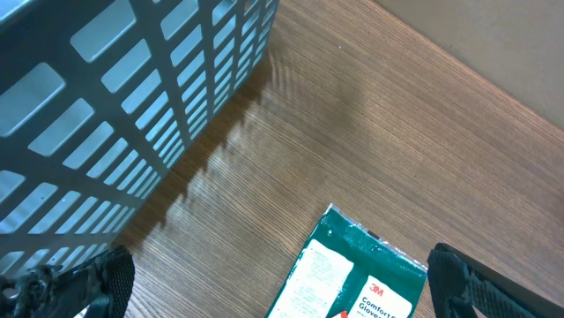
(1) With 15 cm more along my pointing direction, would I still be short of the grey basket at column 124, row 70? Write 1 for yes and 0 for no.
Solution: 0
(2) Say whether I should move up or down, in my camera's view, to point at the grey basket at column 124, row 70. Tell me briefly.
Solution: Up, in the image.
